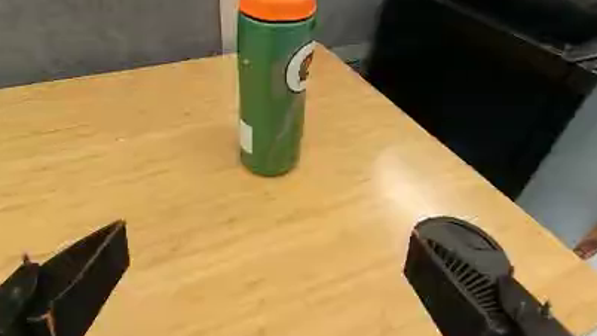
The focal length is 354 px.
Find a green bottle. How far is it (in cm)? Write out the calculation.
Position in the image: (275, 90)
Endpoints: (238, 70), (308, 70)
Size in the image = 308 - 238 = 70 px
Real size ~ 6.8 cm
Depth = focal length * real size / size in the image = 354 * 6.8 / 70 = 34.4 cm
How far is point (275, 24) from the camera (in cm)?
30.3
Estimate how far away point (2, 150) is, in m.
0.446
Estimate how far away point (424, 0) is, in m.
0.684
